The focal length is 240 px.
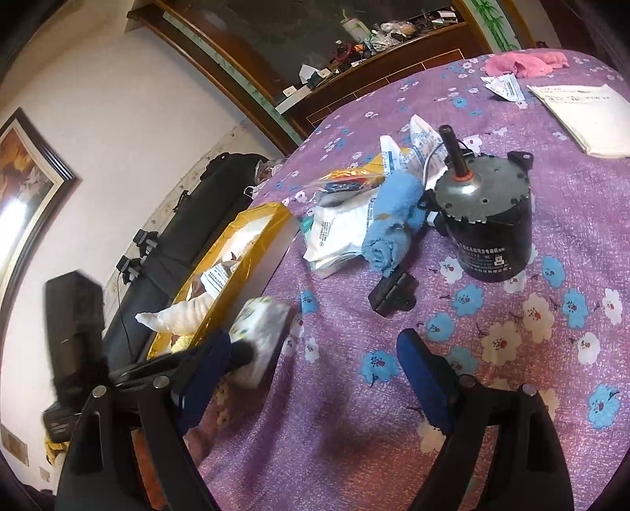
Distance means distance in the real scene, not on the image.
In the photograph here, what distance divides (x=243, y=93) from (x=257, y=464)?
1896mm

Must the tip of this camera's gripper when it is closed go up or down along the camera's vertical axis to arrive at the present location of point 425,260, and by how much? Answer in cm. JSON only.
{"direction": "up", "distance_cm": 3.9}

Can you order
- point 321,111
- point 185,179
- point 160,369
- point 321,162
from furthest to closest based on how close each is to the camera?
1. point 185,179
2. point 321,111
3. point 321,162
4. point 160,369

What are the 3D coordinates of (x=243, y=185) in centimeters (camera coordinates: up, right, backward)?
(47.0, -41.9, -134.2)

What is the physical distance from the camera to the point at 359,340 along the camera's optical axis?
0.155 metres

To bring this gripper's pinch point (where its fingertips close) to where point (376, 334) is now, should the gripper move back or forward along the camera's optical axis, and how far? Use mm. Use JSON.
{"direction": "forward", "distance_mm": 20}

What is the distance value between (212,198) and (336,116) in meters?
0.930

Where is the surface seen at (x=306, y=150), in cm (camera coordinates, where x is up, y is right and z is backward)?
(27.7, -1.9, -54.2)

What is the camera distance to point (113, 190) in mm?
1030

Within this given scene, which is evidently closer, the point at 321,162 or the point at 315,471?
the point at 315,471

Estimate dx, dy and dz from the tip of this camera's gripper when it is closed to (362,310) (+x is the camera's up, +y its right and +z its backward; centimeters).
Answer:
(0.3, 3.4, -4.3)

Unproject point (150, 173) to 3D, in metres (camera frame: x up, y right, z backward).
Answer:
(0.573, -1.037, -1.196)

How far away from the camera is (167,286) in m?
1.052

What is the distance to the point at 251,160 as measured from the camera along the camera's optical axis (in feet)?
4.615

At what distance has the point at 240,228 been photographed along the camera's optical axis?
1.323 feet

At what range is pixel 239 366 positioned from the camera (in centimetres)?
16.7

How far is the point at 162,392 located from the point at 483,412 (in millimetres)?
105

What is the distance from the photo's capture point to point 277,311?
19.6 cm

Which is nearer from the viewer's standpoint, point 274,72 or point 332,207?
point 332,207

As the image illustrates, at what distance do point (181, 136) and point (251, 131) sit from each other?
58.5 centimetres

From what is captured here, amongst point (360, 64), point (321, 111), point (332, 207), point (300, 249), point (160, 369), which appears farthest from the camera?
point (321, 111)

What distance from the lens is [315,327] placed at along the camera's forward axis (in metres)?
0.188

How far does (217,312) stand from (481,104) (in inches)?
17.08

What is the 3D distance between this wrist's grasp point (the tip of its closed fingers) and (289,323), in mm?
81

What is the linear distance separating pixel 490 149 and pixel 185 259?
1.287 m

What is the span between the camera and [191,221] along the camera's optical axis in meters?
1.204

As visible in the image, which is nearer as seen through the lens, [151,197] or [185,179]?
[151,197]
